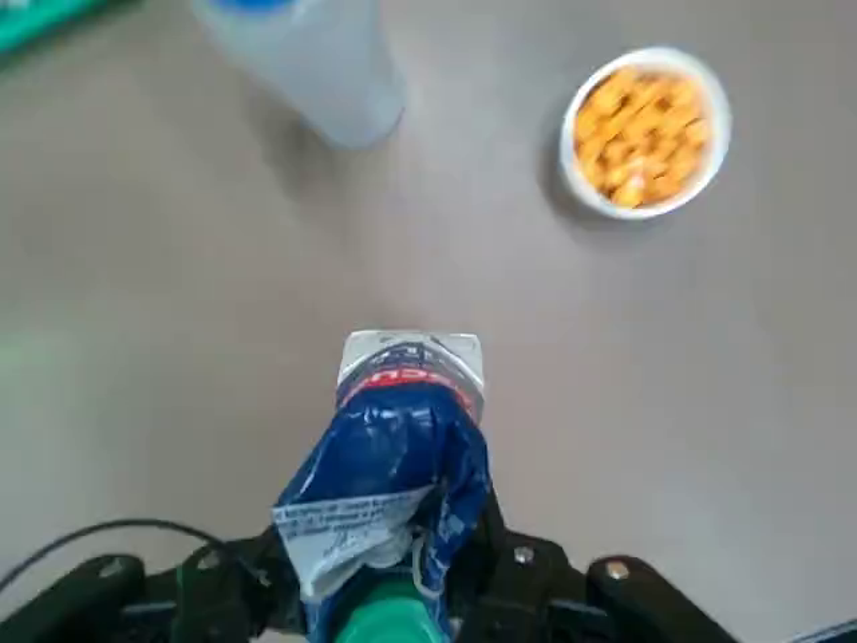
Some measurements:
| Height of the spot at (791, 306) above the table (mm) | 0 |
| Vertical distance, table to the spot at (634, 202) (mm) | 58 |
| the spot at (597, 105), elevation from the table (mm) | 66 |
